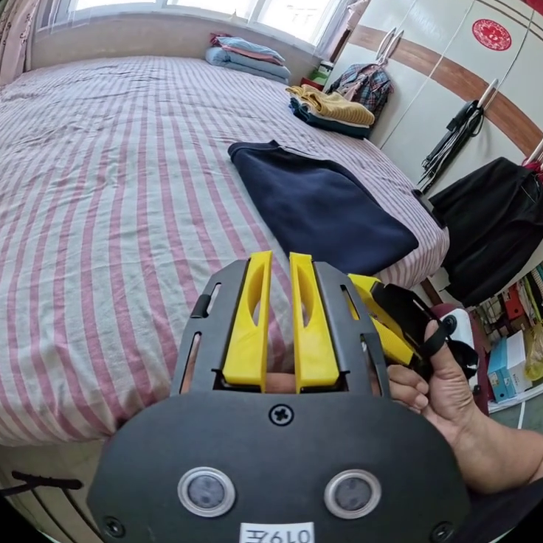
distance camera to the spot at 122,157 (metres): 0.30
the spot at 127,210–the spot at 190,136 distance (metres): 0.27
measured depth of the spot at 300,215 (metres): 0.32
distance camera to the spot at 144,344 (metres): 0.18
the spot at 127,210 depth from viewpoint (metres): 0.25
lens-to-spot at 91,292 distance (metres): 0.18
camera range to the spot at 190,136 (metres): 0.40
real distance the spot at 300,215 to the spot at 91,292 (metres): 0.31
